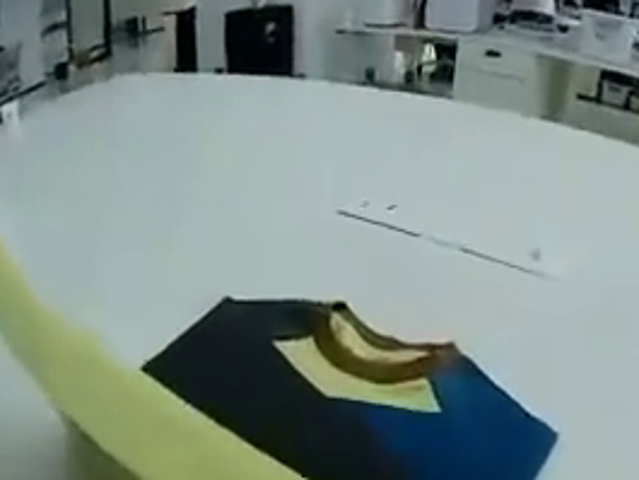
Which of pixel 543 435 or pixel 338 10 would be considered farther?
pixel 338 10

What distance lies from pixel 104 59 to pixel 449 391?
7.107 metres

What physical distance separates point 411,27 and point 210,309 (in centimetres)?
240.8

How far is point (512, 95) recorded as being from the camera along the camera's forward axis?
225.1 centimetres

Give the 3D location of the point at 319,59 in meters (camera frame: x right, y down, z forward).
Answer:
(-0.055, -1.072, 2.913)

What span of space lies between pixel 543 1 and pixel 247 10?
8.465 ft

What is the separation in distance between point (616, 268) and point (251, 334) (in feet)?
1.334

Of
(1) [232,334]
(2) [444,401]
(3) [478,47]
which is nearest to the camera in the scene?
(2) [444,401]

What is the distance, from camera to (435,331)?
1.438ft

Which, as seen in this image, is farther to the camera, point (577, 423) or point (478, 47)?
point (478, 47)

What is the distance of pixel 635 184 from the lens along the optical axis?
2.375ft

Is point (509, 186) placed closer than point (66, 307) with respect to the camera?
No

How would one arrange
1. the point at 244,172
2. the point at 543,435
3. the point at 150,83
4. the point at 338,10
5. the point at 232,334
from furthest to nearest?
the point at 338,10 → the point at 150,83 → the point at 244,172 → the point at 232,334 → the point at 543,435

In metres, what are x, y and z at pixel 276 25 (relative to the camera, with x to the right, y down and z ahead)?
(-0.311, -1.189, 2.673)

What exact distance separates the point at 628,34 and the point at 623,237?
73.51 inches

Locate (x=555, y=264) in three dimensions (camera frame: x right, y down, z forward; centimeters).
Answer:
(26.3, 2.4, 52.3)

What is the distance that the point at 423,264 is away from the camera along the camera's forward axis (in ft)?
1.768

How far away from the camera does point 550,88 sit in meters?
2.422

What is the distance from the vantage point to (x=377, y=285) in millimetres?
509

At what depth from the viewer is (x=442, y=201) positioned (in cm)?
67.2

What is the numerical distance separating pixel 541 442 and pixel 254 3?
3012 millimetres

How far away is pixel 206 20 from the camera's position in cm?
316.1

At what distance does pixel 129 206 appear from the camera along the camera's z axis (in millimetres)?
738
